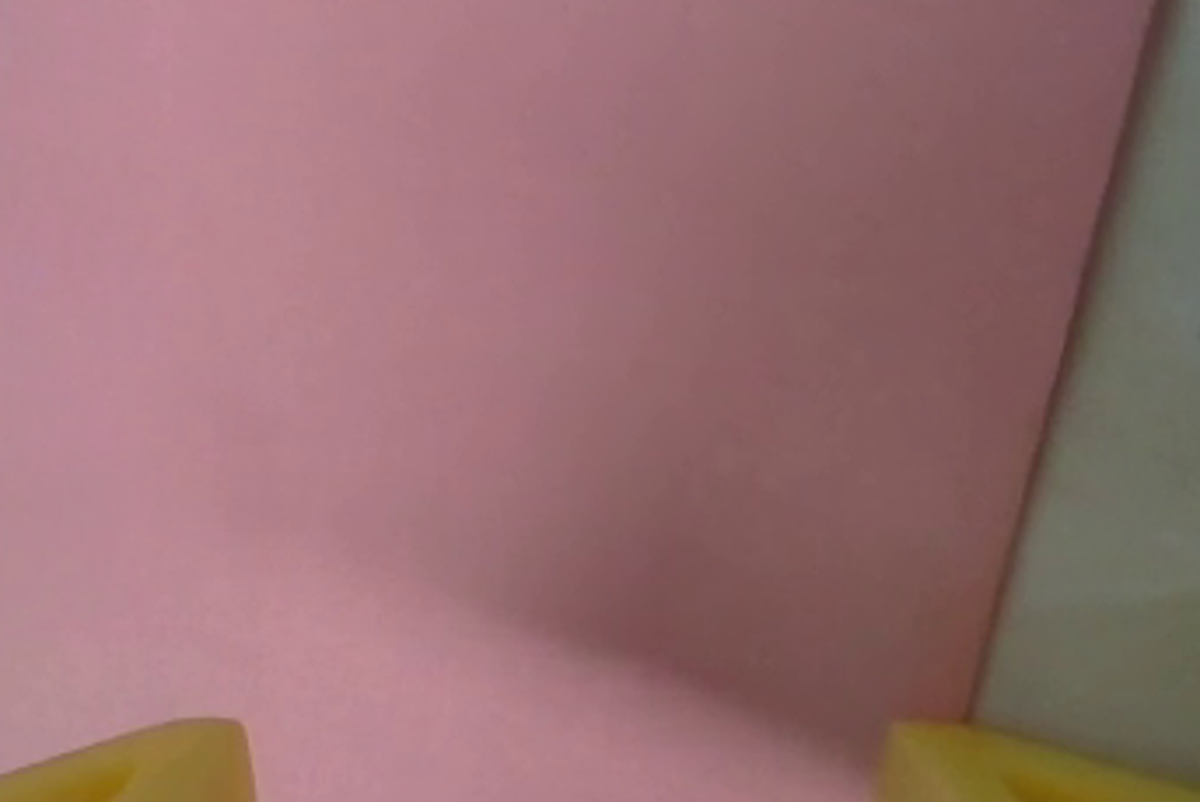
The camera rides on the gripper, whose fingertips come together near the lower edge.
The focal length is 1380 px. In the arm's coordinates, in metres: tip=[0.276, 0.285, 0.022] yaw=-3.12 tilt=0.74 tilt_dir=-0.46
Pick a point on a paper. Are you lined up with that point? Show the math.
Paper: pixel (565, 183)
Spot straight below the gripper: (672, 722)
Offset right in the image ≈ -0.009 m
Offset up in the image ≈ 0.040 m
Image right, in the arm's axes = (cos(yaw), sin(yaw)) = (cos(-3.12), sin(-3.12)) = (-1.000, -0.022)
Image up, in the arm's axes = (-sin(yaw), cos(yaw)) = (0.022, -1.000)
Move = offset right × image right + offset up × image up = -0.009 × (-1.000, -0.022) + 0.040 × (0.022, -1.000) = (0.010, -0.040) m
Goal = tip + move = (0.276, 0.285) + (0.010, -0.040) = (0.286, 0.245) m
Length of the move = √(0.010² + (-0.040)²) = 0.041 m
Lined up (within 0.02 m)? 0.041 ≥ 0.02, so no
